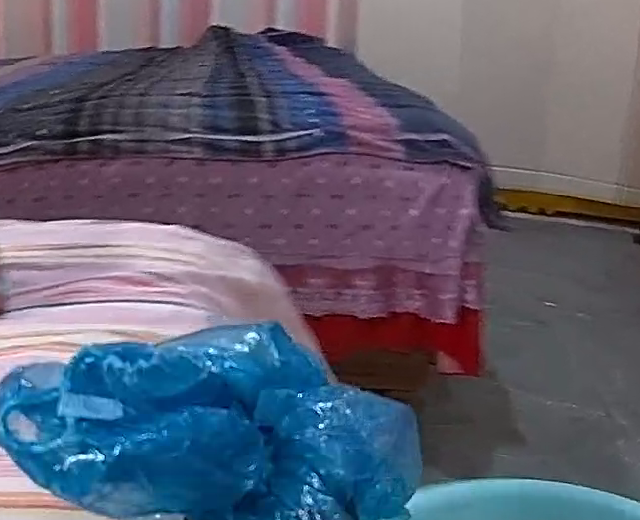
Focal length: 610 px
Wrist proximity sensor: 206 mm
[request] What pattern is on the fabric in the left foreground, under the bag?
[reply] Stripes
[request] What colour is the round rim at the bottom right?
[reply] Light turquoise
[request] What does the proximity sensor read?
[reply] 206 mm
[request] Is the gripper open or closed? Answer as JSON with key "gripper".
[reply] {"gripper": "not visible"}
[request] Estimate depth: the point at x=217, y=422. In inches, please. Round it.
[reply] about 4 inches
[request] Which is nearer in depth, the point at x=72, y=90 or the point at x=520, y=93?
[reply] the point at x=72, y=90
